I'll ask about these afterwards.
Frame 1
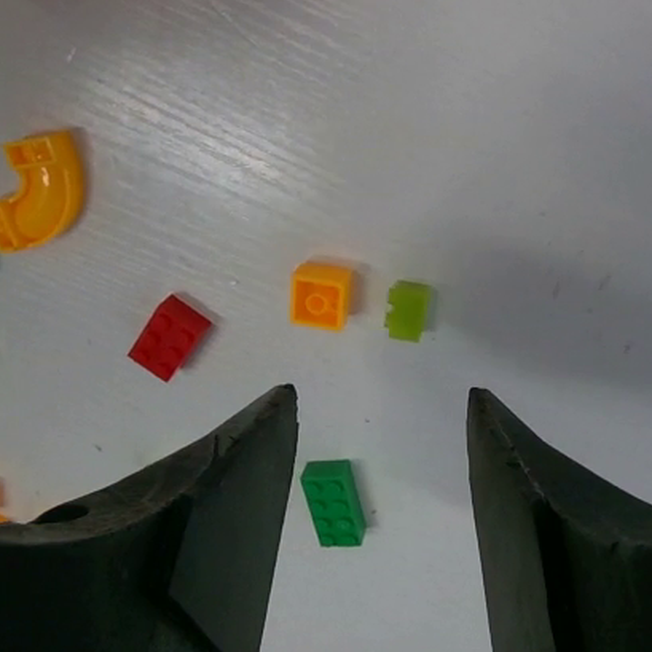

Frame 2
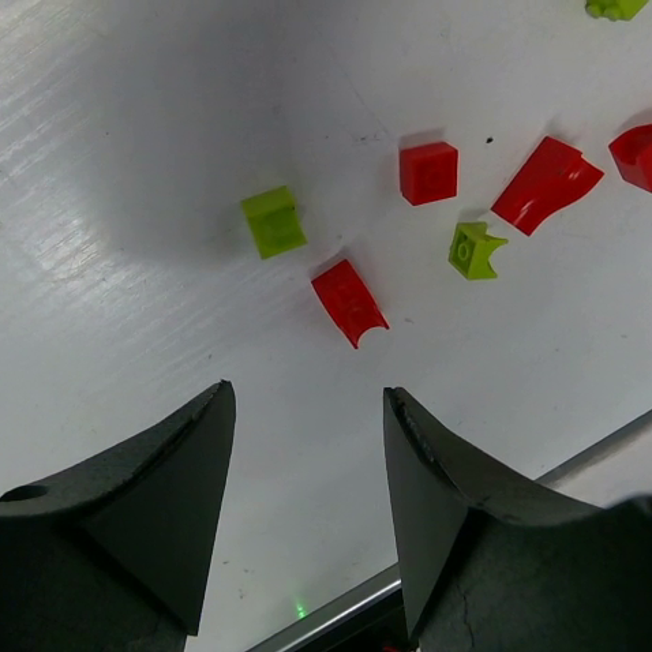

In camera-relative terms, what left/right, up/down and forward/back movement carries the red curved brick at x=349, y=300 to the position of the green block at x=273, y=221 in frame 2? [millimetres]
25 millimetres left, 23 millimetres up, 23 millimetres back.

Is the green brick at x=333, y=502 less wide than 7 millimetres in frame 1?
No.

